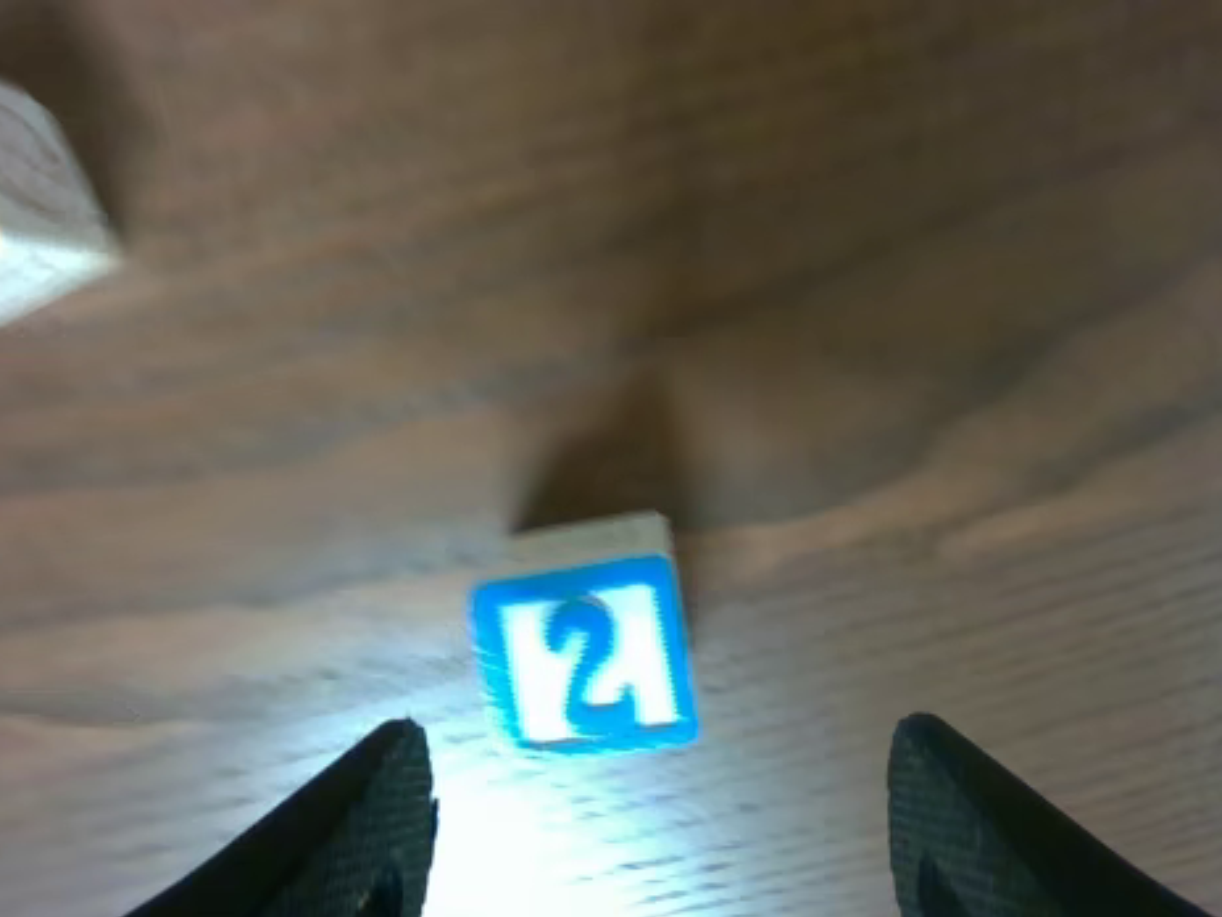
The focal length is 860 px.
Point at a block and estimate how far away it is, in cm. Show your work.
Pixel: (578, 617)
Opposite edges: (481, 656), (684, 625)
Apparent size = sqrt((684 - 481)**2 + (656 - 625)**2) = 205 px
Actual size ~ 3.0 cm
Distance = focal length * actual size / apparent size = 860 * 3.0 / 205 = 12.6 cm
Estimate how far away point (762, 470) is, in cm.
15.2
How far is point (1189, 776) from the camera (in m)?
0.159
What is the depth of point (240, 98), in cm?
14.3
